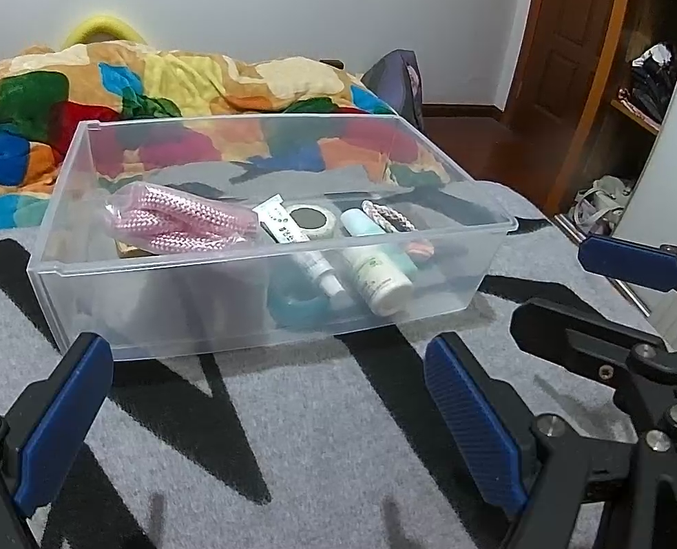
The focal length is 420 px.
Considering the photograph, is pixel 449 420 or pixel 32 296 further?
pixel 32 296

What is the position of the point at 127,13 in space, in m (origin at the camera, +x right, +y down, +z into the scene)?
(-0.767, -0.976, 1.218)

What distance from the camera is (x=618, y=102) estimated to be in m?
1.150

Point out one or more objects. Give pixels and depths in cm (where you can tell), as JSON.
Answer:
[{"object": "round tape roll", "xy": [308, 218]}, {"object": "clear plastic bin", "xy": [159, 315]}, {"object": "braided band", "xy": [386, 214]}, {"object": "white bottle", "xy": [375, 273], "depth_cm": 21.6}, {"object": "colourful quilt", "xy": [145, 101], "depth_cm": 67.6}, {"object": "teal ring", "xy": [301, 307]}]

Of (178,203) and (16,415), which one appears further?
(178,203)

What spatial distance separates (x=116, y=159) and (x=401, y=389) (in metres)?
0.244

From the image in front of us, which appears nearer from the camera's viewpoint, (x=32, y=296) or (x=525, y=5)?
(x=32, y=296)

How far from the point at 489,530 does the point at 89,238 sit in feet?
0.920

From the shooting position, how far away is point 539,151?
2120 millimetres

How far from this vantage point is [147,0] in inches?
47.87

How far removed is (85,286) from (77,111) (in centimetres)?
57.4

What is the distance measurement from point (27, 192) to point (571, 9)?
2392 mm

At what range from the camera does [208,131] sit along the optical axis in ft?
0.918

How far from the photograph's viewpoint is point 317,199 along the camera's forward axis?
35.0 cm

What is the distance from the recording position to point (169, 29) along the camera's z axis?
1343 mm

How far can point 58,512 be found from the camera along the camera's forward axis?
134 millimetres

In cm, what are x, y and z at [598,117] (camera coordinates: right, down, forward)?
(92.3, -49.2, 118.7)

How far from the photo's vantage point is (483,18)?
1908 mm
